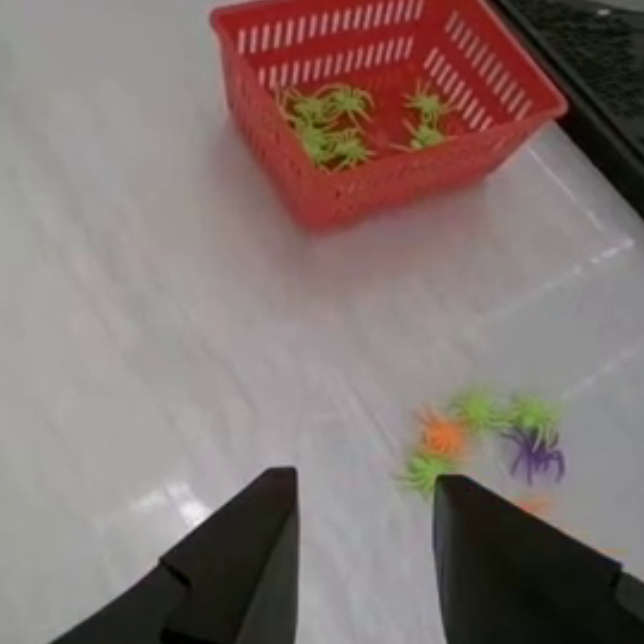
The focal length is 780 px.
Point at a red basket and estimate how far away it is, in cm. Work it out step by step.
Position in the image: (385, 87)
Opposite edges: (241, 130), (515, 41)
Size in the image = √((515 − 241)² + (130 − 41)²) = 288 px
Physical size ≈ 15.3 cm
Depth = focal length × physical size / size in the image = 780 × 15.3 / 288 = 41.4 cm
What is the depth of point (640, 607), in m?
0.066
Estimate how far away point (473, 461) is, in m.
0.345
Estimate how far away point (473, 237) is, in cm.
41.2
